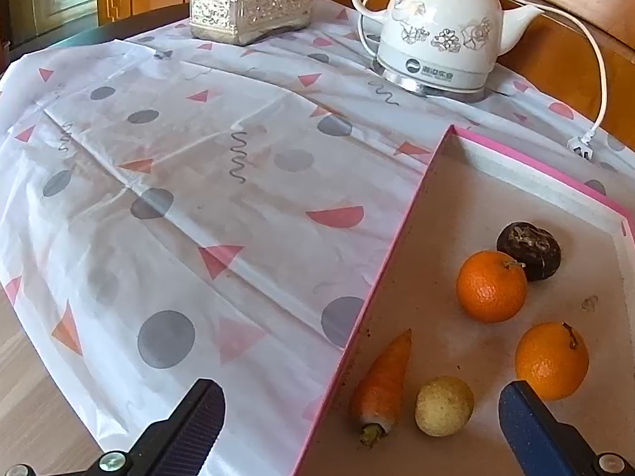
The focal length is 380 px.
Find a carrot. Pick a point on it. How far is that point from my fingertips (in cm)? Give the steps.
Where the fingertips would meet: at (360, 374), depth ≈ 13.1 cm
Carrot: at (384, 384), depth ≈ 15.3 cm
Ahead = object depth − fingertip depth = 15.3 − 13.1 = 2.2 cm
Right of the fingertips ≈ 1.0 cm
Down from the fingertips ≈ 1.0 cm
Straight-line distance = √(ahead² + right² + down²) = √(2.2² + 1.0² + 1.0²) = 2.6 cm
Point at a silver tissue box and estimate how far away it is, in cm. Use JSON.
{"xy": [251, 3], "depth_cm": 40.8}
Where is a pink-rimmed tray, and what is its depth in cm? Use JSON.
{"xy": [624, 300], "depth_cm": 24.7}
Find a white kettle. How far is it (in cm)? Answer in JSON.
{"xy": [438, 28], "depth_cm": 35.1}
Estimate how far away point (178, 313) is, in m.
0.177
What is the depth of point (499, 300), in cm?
18.4
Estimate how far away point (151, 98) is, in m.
0.319
